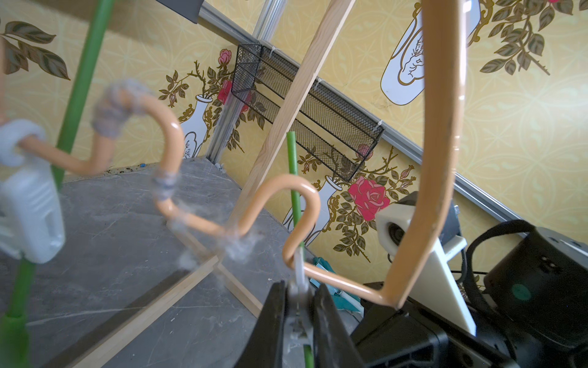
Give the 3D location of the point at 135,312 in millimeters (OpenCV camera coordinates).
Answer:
(-245, 193, 314)

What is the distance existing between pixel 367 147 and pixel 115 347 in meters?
0.608

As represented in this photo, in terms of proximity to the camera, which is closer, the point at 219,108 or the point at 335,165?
the point at 335,165

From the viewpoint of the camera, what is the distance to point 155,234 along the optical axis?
1.391 ft

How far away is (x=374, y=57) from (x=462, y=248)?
55.0cm

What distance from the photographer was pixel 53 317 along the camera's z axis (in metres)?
0.267

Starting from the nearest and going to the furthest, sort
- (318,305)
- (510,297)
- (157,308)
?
(318,305)
(510,297)
(157,308)

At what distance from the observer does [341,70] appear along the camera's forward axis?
58.7 cm

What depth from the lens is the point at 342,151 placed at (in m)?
0.620

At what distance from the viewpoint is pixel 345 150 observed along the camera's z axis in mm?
616

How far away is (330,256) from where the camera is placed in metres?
0.701

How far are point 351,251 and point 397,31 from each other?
0.595 metres

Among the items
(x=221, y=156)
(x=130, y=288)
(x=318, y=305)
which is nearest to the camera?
(x=318, y=305)

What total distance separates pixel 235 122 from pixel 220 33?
0.265 metres

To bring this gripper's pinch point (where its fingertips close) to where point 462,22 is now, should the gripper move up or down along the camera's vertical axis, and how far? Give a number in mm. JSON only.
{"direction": "up", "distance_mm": 91}

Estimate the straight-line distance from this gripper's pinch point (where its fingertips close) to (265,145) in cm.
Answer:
26.0

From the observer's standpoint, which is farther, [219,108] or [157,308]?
[219,108]

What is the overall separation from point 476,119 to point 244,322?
26.28 inches

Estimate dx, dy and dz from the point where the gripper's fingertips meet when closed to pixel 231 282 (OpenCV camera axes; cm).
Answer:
(-12.8, 14.5, 31.6)

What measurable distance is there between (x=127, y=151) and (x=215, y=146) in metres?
0.279

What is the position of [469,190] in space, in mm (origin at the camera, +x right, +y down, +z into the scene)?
(422, 27, 498)

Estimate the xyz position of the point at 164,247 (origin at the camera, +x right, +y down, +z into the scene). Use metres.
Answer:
(-0.265, 0.131, 0.413)

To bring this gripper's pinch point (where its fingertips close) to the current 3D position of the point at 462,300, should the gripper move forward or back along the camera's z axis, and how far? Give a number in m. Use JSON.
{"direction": "forward", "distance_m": 0.037}

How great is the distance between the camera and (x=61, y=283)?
0.970 ft

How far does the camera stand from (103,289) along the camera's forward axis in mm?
315

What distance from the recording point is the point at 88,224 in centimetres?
37.2

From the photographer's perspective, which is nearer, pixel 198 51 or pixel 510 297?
pixel 510 297
